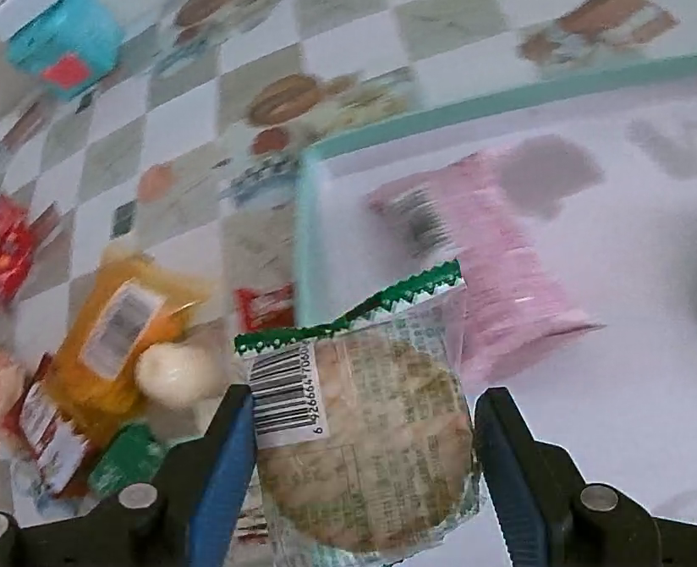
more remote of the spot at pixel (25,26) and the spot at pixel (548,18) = spot at pixel (25,26)
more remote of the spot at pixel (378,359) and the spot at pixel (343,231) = spot at pixel (343,231)
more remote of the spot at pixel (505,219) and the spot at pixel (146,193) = spot at pixel (146,193)
